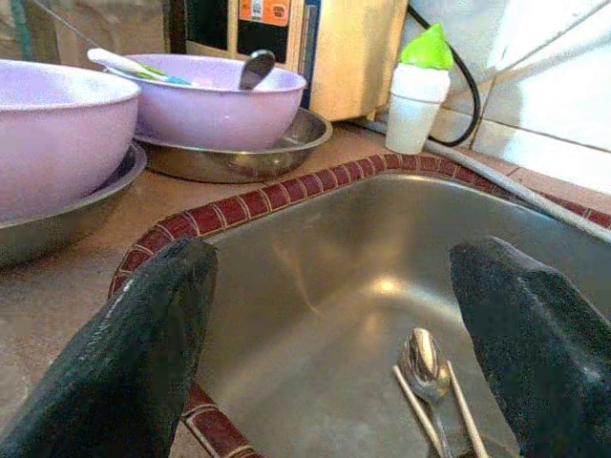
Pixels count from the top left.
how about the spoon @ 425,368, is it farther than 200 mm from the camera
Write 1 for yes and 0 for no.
1
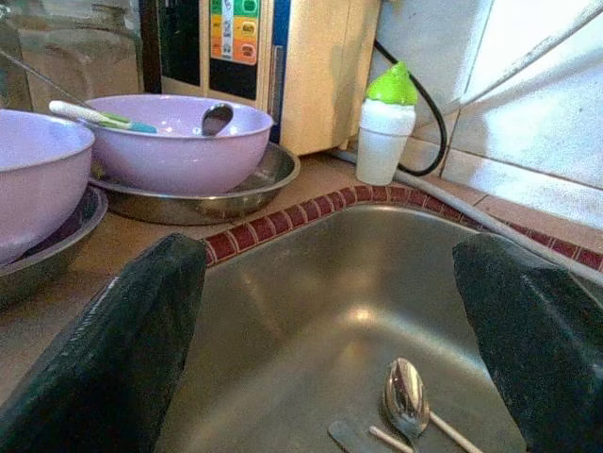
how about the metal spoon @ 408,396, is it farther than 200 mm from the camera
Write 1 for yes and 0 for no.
1
